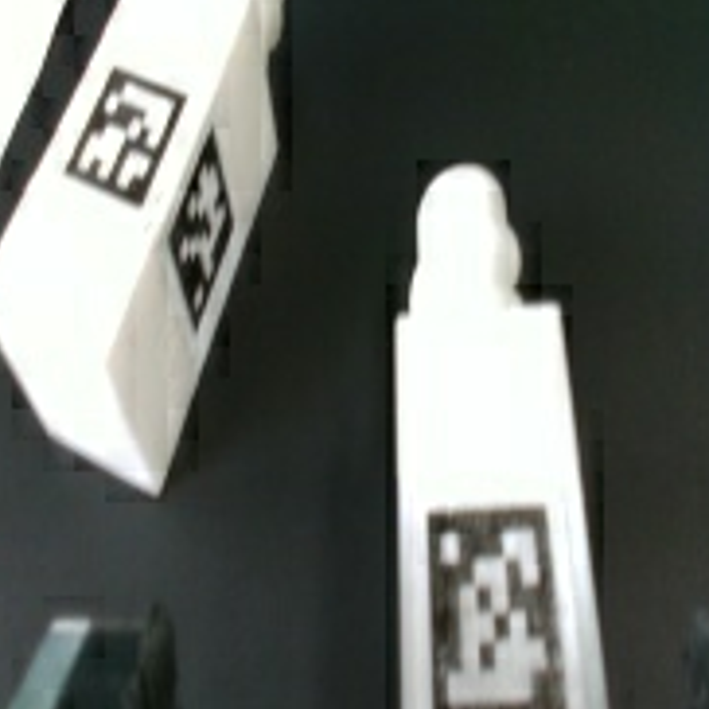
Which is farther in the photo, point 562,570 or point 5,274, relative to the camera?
point 5,274

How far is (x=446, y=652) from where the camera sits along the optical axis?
9.1cm

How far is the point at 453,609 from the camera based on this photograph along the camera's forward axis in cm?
9.3

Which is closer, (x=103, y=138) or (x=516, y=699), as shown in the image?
(x=516, y=699)

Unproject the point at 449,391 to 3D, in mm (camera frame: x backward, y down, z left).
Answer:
(-105, 4, -16)

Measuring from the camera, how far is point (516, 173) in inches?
6.20

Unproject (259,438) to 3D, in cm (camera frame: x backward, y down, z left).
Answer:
(-13.9, 1.1, 2.1)

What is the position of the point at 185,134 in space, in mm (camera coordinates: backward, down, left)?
(-131, -26, 35)

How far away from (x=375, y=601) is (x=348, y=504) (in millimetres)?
14

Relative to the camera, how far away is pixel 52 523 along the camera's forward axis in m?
0.137

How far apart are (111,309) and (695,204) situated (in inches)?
5.31

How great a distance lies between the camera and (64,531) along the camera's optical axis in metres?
0.136

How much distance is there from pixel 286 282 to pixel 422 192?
0.037 metres

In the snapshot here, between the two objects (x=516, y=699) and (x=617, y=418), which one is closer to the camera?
(x=516, y=699)

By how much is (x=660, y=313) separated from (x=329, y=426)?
78mm

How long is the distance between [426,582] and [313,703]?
36mm

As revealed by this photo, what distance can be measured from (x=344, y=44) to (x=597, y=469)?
0.098 meters

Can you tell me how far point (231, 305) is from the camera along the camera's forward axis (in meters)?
0.151

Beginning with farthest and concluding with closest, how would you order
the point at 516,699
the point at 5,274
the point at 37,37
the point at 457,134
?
the point at 37,37, the point at 457,134, the point at 5,274, the point at 516,699

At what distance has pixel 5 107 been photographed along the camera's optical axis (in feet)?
0.592

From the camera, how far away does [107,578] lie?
132mm

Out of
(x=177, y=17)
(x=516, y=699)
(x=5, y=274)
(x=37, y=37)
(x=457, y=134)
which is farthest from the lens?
(x=37, y=37)

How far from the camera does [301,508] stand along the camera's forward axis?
0.435ft
